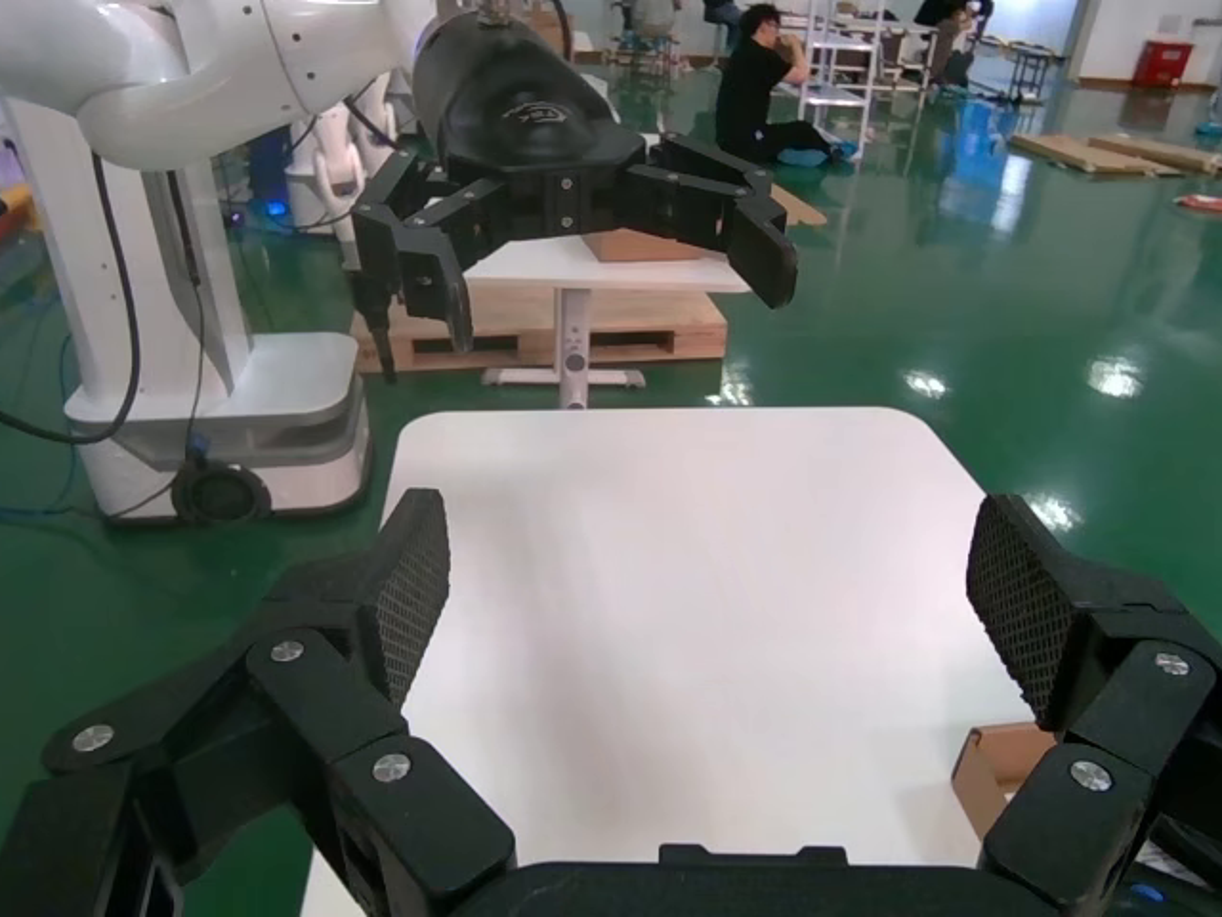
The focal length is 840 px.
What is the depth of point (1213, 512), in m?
2.146
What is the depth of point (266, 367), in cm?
209.2
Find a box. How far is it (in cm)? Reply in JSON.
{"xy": [995, 767], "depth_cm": 51.4}
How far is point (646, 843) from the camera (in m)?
0.511
